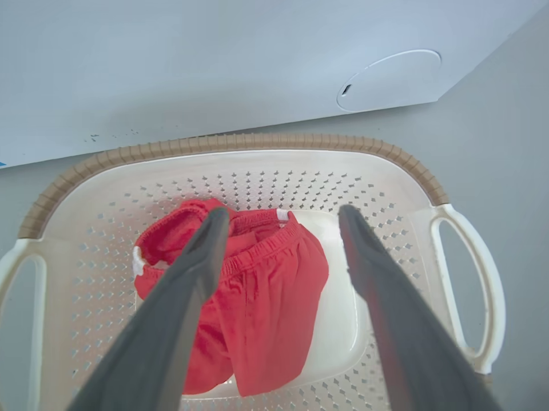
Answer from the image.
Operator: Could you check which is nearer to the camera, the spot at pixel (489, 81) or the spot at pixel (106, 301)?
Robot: The spot at pixel (106, 301), it seems.
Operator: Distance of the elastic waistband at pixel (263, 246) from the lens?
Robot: It's roughly 0.281 m from the lens.
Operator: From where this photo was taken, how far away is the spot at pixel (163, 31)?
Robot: I'd say 0.190 m.
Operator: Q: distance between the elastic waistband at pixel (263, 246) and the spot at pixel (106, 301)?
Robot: The distance is about 0.141 m.
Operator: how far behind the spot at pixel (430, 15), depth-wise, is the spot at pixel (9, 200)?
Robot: It's 0.132 m farther away.
